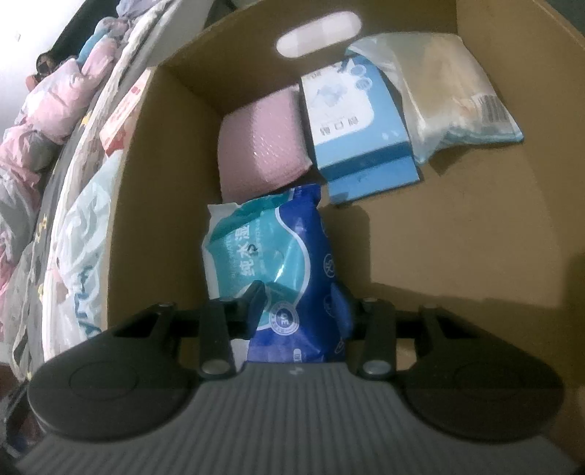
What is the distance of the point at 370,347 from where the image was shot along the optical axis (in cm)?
6.4

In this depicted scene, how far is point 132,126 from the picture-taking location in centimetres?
15.6

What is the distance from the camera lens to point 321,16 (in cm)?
16.9

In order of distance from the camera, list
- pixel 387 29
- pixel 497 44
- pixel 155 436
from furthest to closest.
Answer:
pixel 387 29 → pixel 497 44 → pixel 155 436

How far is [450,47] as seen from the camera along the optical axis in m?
0.15

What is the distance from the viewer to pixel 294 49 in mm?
198

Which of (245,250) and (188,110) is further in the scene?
(188,110)

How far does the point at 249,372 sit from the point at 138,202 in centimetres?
13.5

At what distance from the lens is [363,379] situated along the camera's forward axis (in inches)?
2.11

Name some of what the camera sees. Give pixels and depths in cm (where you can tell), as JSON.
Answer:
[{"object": "cardboard box", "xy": [457, 226], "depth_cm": 14.2}, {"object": "clear bagged pack", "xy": [449, 94]}]

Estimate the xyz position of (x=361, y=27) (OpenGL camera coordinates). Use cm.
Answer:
(5.2, 16.2, -17.6)

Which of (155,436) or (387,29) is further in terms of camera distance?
(387,29)

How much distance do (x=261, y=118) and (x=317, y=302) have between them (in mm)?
168

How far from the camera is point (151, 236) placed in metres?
0.15

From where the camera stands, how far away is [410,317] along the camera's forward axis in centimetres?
8.2

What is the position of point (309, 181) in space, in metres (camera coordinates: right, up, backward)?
(0.009, 0.033, -0.201)

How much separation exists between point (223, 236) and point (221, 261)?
0.59 inches

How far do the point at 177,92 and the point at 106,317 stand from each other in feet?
0.61
